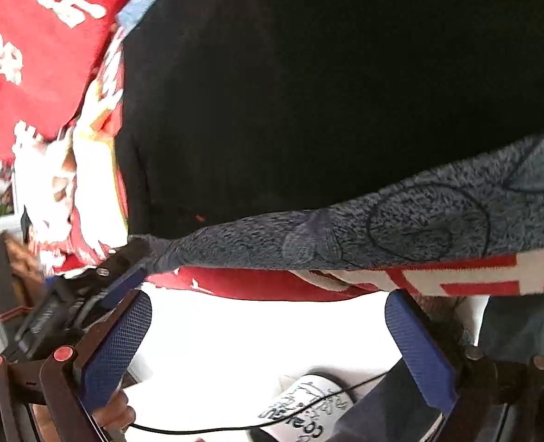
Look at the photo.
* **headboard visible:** NO.
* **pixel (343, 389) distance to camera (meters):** 0.757
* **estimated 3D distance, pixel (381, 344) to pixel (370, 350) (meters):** 0.037
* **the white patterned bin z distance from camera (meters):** 0.671
